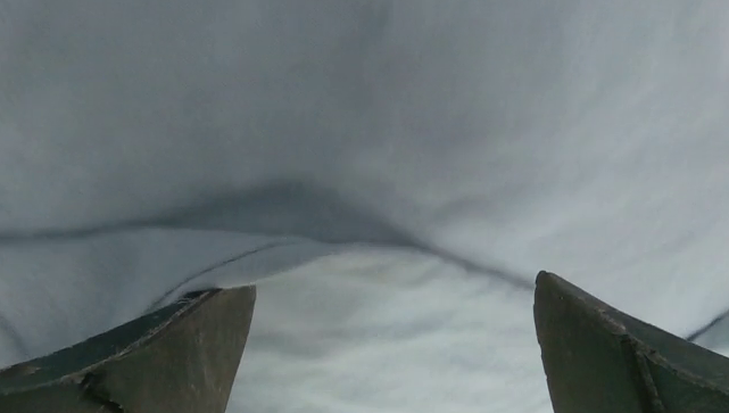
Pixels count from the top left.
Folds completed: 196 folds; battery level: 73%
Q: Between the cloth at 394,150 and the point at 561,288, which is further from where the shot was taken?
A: the cloth at 394,150
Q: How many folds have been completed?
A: 196 folds
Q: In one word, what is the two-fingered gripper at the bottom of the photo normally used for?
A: Grasping
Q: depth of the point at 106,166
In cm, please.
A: 12.7 centimetres
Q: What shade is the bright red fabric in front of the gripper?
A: It's pale grey-white, not red.
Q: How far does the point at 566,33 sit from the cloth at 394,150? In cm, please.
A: 6.6 centimetres
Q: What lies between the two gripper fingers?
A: Pale, wrinkled fabric lies between the two gripper fingers.
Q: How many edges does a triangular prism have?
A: Nine edges
